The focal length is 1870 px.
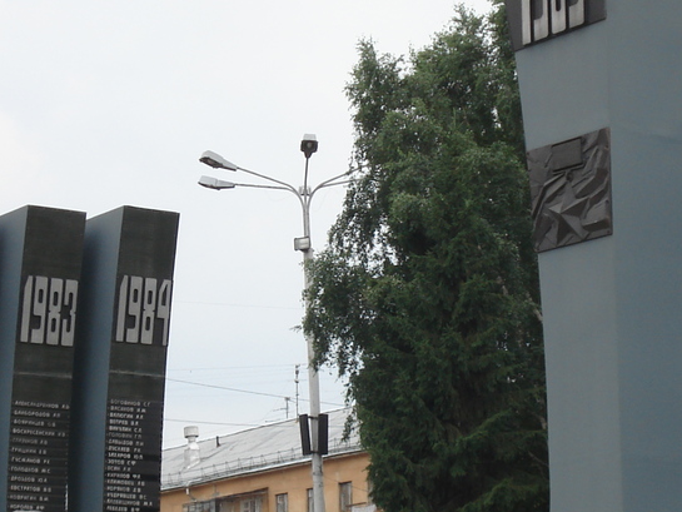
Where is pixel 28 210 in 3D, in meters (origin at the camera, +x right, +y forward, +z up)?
(-3.48, 20.94, 0.50)

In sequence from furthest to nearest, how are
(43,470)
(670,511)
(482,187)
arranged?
(482,187) → (43,470) → (670,511)

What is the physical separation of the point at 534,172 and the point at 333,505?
35.7m

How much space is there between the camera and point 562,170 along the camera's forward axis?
1260 cm

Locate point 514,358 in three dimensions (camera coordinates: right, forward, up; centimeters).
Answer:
(240, 2572, -141)

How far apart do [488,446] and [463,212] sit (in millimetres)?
3217

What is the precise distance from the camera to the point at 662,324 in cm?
1216

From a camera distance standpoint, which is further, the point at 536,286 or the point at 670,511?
the point at 536,286

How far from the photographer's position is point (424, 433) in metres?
25.5

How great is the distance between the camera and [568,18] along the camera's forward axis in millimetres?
12772

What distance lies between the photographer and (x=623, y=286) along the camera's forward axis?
39.7 ft

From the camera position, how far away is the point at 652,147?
12.4 m

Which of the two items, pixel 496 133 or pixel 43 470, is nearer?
pixel 43 470

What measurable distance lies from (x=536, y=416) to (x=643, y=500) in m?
14.0

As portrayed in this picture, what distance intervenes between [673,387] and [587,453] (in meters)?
0.70

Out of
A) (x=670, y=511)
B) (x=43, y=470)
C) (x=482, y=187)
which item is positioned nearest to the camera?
(x=670, y=511)

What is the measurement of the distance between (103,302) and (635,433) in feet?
34.5

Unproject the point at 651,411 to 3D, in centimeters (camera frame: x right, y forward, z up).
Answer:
(200, 1199, -100)

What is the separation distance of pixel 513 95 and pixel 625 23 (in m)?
14.5

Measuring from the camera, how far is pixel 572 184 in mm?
12506

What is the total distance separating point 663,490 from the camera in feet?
39.1

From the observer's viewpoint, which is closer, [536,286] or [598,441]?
[598,441]

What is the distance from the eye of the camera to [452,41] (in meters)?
28.6
